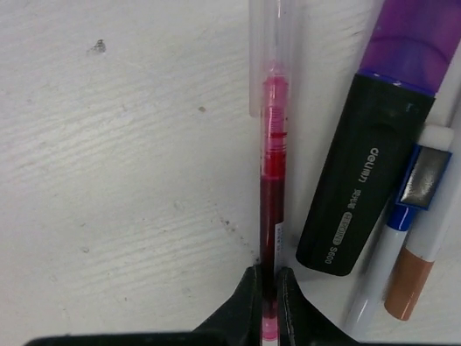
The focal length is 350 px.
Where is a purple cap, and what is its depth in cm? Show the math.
Location: (416, 35)
Opposite edges: (378, 21), (454, 50)
Span in the image = √((454 − 378)² + (50 − 21)²) = 81 px
Real span ≈ 2.5 cm
Distance = focal length × real span ÷ span in the image = 350 × 2.5 ÷ 81 = 10.8 cm
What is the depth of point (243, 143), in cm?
13.0
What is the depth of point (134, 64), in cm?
12.0
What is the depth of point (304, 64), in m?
0.119
